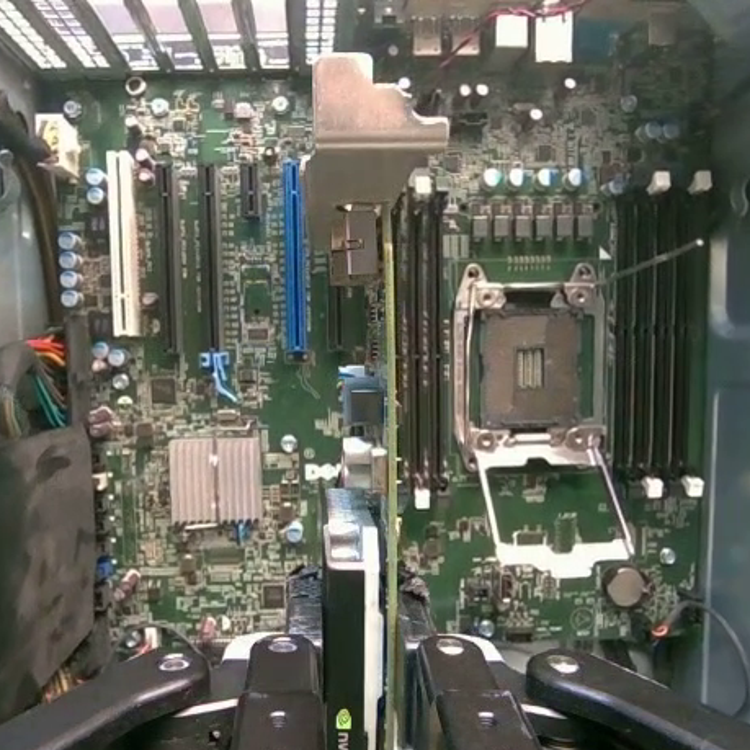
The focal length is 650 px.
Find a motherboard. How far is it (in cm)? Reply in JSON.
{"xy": [239, 352], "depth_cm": 31.9}
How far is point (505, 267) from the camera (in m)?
0.318
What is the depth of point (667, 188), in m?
0.304
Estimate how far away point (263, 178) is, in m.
0.312
